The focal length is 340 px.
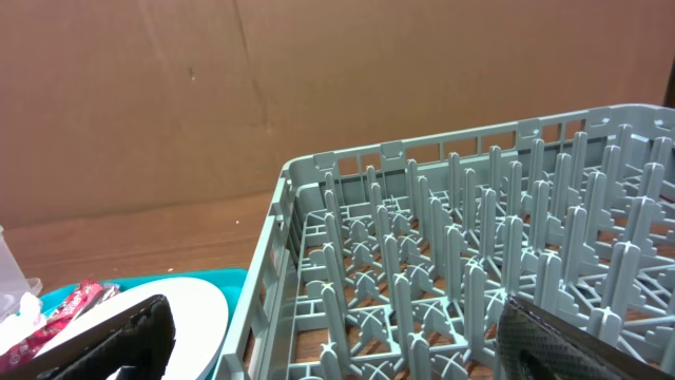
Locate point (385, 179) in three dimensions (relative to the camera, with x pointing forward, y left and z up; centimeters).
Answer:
(48.9, -7.3, 1.3)

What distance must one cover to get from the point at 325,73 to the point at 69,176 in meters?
0.53

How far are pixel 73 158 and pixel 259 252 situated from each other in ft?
1.85

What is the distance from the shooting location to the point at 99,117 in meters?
0.59

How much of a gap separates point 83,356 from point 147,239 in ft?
1.84

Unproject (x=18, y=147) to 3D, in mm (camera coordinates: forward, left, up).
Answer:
(628, 585, 77)

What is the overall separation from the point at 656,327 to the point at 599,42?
442 mm

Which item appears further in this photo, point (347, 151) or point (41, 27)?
point (41, 27)

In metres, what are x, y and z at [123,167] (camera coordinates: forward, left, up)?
(0.636, 0.394, 0.040)

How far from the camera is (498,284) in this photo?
0.32 metres

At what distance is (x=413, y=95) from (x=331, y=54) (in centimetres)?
14.7

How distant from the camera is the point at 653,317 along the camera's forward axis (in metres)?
0.27

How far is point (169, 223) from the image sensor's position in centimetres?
59.7

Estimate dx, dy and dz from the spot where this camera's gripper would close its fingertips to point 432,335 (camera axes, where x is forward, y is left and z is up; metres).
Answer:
(0.198, -0.085, -0.091)

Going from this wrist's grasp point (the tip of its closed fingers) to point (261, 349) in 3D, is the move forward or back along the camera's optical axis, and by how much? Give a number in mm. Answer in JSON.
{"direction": "forward", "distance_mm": 141}

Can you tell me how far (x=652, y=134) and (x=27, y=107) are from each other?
96.4cm

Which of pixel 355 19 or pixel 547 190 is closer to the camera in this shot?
pixel 547 190

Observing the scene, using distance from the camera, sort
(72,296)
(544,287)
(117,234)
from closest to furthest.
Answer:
(544,287) < (72,296) < (117,234)

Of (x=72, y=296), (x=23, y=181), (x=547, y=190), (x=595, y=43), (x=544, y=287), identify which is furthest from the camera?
(x=23, y=181)

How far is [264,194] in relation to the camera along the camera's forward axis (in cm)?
63.9

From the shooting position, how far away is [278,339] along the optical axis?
272 mm

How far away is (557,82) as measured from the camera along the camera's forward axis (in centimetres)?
53.7

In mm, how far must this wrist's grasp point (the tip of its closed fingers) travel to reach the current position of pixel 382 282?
273

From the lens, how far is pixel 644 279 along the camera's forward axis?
11.67 inches

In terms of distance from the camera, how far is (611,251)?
32.1 cm

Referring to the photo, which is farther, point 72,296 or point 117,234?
point 117,234

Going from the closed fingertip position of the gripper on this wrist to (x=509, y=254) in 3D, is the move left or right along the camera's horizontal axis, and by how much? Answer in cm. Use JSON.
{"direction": "right", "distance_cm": 15.0}
